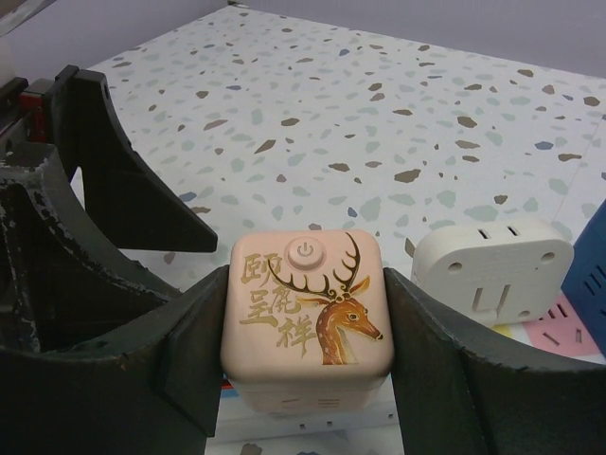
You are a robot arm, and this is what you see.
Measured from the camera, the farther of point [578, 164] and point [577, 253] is point [578, 164].
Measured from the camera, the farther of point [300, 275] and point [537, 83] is point [537, 83].
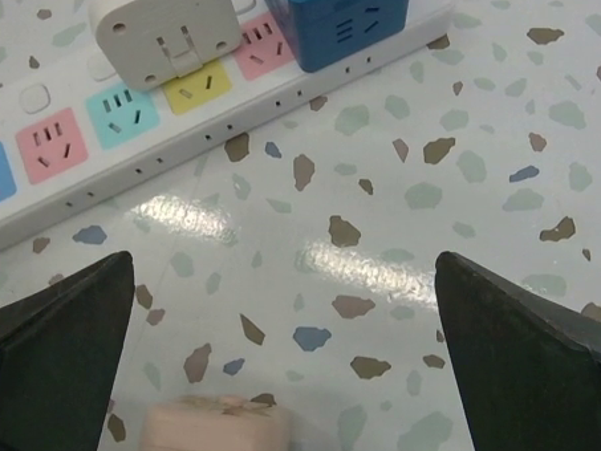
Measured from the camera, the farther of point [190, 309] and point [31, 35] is point [31, 35].
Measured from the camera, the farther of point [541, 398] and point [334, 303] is point [334, 303].
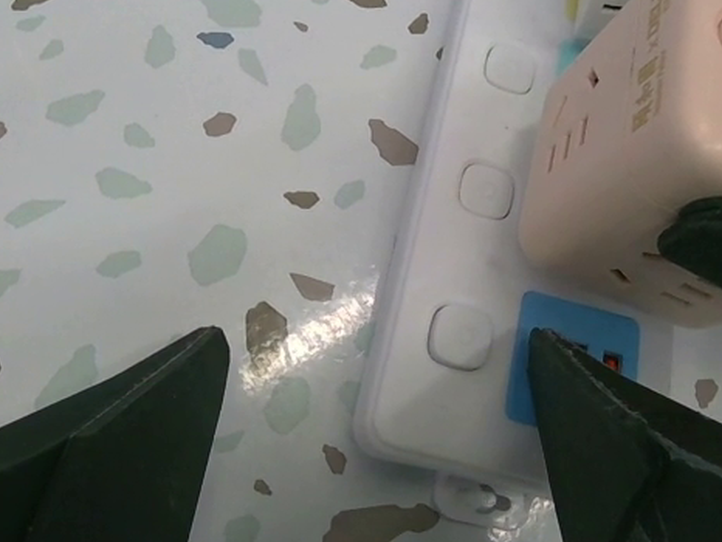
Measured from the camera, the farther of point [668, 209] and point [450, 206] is point [450, 206].
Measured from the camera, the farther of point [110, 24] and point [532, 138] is point [110, 24].
